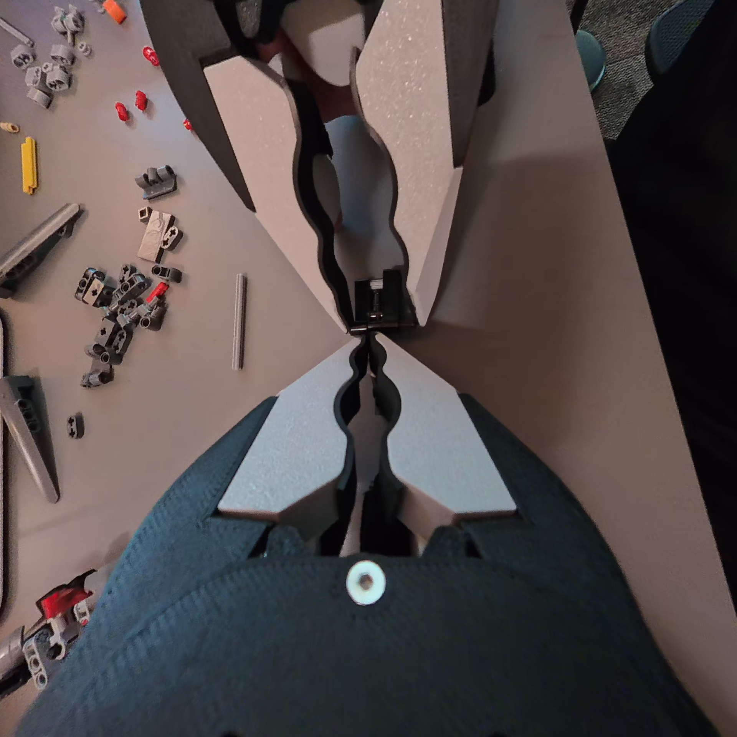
Of the two, the beige table at 518,279 and the yellow beam at 28,165, the farther is the yellow beam.
Of pixel 424,259 and the grey axle rod at 239,321, the one nearer the lens is pixel 424,259.
Measured in 3D, the distance from the beige table at 518,279 to the yellow beam at 28,165 is 14 in.
The Euclidean distance from the black assembly at 378,297 to pixel 272,377 measures 3 in.
Looking through the camera, the black assembly at 378,297 is about 6 in away.
